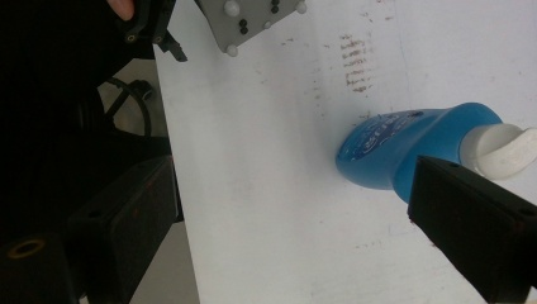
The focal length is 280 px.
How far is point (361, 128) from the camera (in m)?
0.336
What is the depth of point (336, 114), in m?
0.366
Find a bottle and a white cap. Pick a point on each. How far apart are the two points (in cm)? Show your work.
Bottle: pixel (461, 134), depth: about 18.3 cm
White cap: pixel (498, 147), depth: about 16.1 cm
Gap across the image: about 1.1 cm
Depth gap = 18.3 - 16.1 = 2.2 cm
Total distance = sqrt(gap across the image^2 + depth gap^2) = sqrt(1.1^2 + 2.2^2) = 2.5 cm
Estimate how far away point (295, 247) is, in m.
0.373
